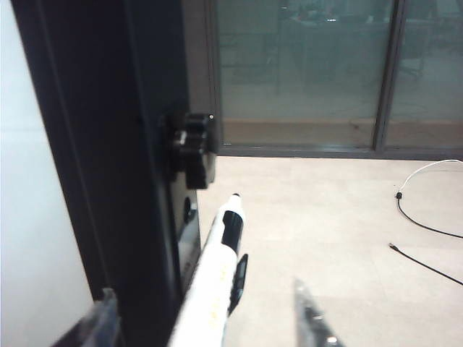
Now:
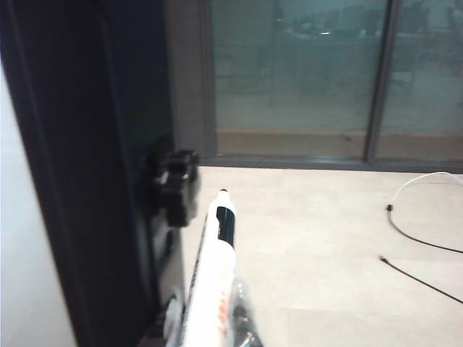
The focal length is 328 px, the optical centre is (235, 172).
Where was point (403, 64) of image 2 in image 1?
[412, 50]
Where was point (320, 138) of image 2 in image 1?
[327, 127]
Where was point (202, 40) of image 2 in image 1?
[207, 29]
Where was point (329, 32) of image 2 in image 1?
[335, 19]
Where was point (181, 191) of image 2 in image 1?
[200, 151]
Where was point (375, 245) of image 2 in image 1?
[385, 233]
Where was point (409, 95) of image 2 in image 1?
[419, 81]
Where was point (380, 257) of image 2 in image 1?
[390, 245]
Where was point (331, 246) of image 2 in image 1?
[340, 235]
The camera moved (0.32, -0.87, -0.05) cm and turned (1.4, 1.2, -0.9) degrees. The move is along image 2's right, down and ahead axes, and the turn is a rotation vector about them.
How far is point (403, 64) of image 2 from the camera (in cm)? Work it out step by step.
Same point in image 1: (412, 50)
Lens distortion: small
Corrected for the turn = (412, 50) rotated by (-1.4, -1.2, 0.9) degrees = (404, 63)
Disparity in x = 404 - 403 = 1 px, too small to triangulate
Depth by eye ≈ 190.1 cm
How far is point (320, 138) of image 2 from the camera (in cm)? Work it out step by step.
Same point in image 1: (327, 127)
Lens distortion: small
Corrected for the turn = (327, 127) rotated by (-1.4, -1.2, 0.9) degrees = (320, 137)
Disparity in y = 137 - 138 = -1 px, too small to triangulate
Depth by eye ≈ 213.6 cm
